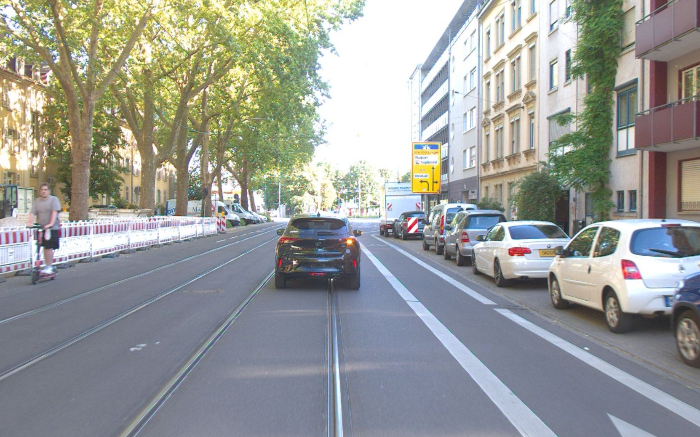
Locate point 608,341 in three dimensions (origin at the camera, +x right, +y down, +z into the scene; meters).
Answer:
(3.27, 1.49, 8.65)

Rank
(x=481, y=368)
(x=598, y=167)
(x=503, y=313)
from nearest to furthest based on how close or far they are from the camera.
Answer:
(x=481, y=368) < (x=503, y=313) < (x=598, y=167)

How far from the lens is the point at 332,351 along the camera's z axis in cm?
747

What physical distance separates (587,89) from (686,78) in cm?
680

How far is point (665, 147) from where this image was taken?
21478 mm

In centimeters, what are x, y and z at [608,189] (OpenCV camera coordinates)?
(973, -104, 2559)

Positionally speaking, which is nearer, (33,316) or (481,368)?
(481,368)

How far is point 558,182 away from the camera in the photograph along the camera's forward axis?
91.1ft

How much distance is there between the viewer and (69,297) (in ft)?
38.3

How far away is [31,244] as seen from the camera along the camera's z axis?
658 inches

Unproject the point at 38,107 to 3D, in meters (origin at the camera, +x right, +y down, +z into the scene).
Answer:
(-23.82, -8.07, 51.84)

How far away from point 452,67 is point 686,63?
38.7 meters

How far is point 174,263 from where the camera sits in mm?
19328

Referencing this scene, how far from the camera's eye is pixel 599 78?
2581cm

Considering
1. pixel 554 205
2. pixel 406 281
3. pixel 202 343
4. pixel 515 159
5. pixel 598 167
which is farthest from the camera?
pixel 515 159

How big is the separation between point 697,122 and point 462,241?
23.2 ft

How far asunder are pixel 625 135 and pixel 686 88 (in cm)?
335

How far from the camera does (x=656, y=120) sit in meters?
20.7

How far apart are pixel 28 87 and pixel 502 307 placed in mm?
47575

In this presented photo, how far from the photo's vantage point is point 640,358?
7642mm

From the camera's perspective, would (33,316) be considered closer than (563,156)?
Yes

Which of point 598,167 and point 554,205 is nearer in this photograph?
point 598,167

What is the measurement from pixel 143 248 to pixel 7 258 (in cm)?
1117
